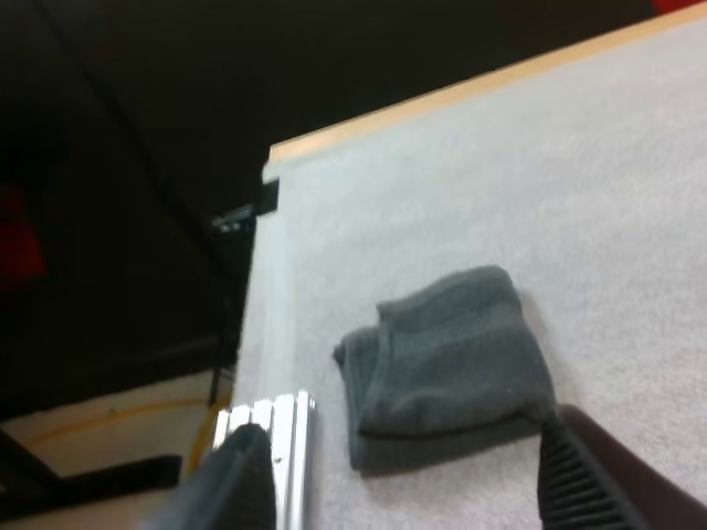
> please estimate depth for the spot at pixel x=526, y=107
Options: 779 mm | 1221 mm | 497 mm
779 mm
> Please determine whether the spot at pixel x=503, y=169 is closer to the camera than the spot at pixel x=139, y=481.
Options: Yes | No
Yes
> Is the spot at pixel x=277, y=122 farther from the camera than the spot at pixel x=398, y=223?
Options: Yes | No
Yes
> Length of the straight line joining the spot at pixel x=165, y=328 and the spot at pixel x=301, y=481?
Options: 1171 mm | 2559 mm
1171 mm
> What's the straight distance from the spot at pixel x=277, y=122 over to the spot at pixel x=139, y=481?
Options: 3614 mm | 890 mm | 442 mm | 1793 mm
890 mm
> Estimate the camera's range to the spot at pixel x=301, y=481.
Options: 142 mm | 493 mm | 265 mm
493 mm
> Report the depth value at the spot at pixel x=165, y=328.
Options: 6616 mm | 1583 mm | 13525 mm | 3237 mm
1583 mm
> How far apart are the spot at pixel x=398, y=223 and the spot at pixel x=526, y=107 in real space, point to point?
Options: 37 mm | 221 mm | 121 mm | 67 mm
221 mm
